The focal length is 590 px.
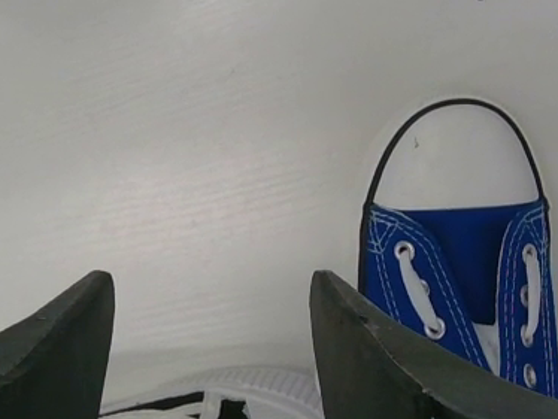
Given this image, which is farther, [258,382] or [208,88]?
[208,88]

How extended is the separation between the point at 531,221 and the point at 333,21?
5.43 inches

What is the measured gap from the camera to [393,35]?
0.303 metres

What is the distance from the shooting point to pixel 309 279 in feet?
0.994

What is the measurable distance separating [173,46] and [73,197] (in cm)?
9.9

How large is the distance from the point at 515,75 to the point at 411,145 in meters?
0.077

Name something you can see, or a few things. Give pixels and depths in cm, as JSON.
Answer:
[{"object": "blue sneaker", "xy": [464, 275], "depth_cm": 25.5}]

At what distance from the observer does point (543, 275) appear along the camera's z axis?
25.9cm

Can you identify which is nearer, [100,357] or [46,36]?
[100,357]

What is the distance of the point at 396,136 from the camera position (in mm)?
268

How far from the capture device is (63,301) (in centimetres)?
11.4

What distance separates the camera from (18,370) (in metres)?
0.081

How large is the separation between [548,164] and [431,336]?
0.109 meters

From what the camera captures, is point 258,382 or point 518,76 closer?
point 258,382

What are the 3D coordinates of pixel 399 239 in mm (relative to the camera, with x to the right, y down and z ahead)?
(52, 13, 264)

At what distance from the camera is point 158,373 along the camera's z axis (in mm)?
307

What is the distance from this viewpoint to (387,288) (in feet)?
0.874

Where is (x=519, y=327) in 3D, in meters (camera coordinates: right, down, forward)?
(0.096, 0.047, 0.243)
